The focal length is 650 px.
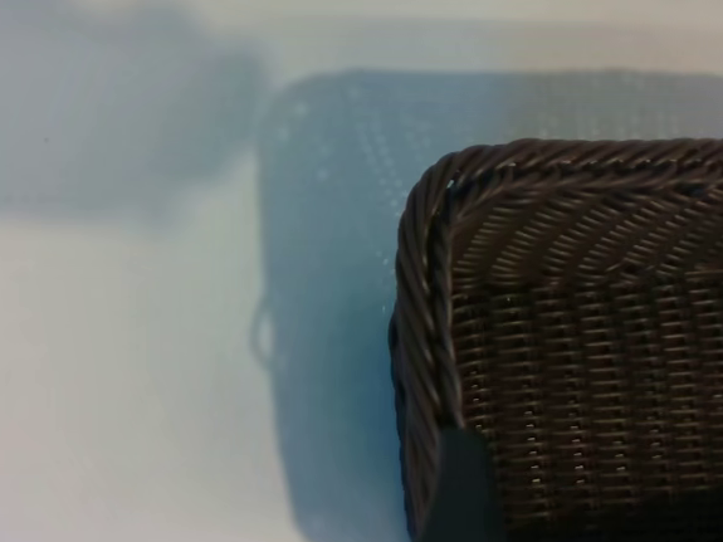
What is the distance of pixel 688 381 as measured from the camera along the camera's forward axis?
39.5cm

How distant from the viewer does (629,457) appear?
38.0 cm

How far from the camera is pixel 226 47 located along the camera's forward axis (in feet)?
1.306

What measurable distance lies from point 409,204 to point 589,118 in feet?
0.731

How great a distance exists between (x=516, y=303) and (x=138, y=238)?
0.221 meters

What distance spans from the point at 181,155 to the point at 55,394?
147mm

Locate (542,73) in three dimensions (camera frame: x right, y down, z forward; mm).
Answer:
(123, -134, 437)

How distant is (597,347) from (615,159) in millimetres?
132

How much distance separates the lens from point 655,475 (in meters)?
0.381

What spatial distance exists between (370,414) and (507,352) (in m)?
0.087

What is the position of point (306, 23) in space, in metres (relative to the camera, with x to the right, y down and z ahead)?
(-0.035, -0.157, 0.410)

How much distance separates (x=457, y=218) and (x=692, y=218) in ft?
0.543

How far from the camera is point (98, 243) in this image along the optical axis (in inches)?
14.26

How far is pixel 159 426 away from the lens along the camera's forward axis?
0.348 meters

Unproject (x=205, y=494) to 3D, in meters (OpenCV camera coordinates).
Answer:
(-0.081, 0.117, 0.346)

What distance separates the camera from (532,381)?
380mm

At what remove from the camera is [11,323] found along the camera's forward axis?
0.346 metres

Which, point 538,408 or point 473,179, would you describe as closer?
point 473,179

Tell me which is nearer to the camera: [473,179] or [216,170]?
[473,179]

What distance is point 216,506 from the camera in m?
0.346
